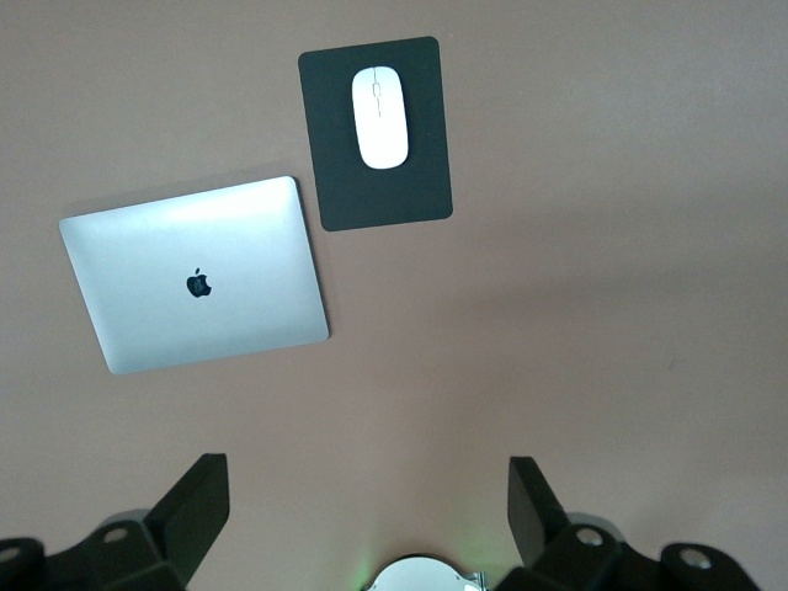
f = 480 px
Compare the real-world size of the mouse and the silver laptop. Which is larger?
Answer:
silver laptop
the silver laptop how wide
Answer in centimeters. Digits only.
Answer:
21.1
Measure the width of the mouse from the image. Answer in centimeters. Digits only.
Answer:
5.7
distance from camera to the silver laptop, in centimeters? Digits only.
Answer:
60.7
